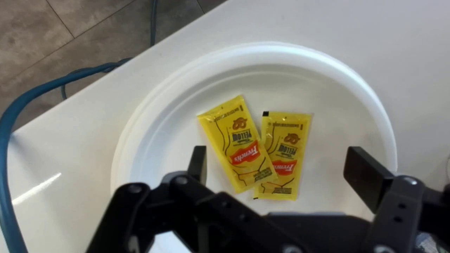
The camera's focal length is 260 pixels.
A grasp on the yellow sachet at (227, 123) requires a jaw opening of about 0.036 meters.
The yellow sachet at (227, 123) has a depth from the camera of 0.197 meters.
